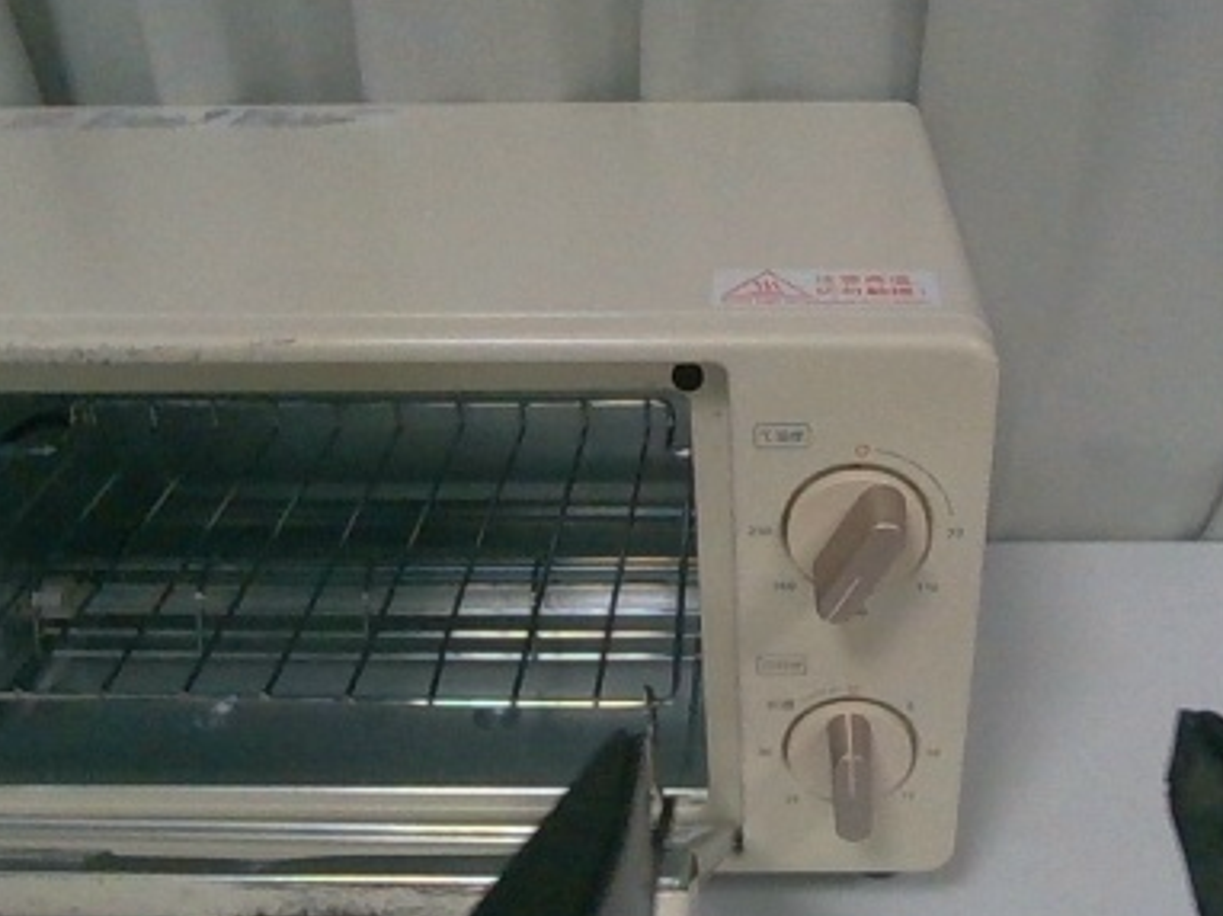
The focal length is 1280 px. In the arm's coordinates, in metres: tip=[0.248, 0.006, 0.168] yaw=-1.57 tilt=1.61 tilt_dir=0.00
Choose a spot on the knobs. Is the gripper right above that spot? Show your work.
Knobs: at (850, 546)
Where the gripper would land: below the image
Error right in the image: about 0.014 m
Error up in the image: about 0.185 m
Image right, in the arm's axes = (cos(yaw), sin(yaw)) = (cos(-1.57), sin(-1.57)) = (0.001, -1.000)
Image up, in the arm's axes = (-sin(yaw), cos(yaw)) = (1.000, 0.001)
Move = error right * image right + error up * image up = 0.014 * (0.001, -1.000) + 0.185 * (1.000, 0.001) = (0.185, -0.014) m
Target = tip + move = (0.248, 0.006) + (0.185, -0.014) = (0.433, -0.008) m
Length of the move = sqrt(0.185^2 + (-0.014)^2) = 0.186 m
Lined up (within 0.02 m)? 0.186 >= 0.02, so no
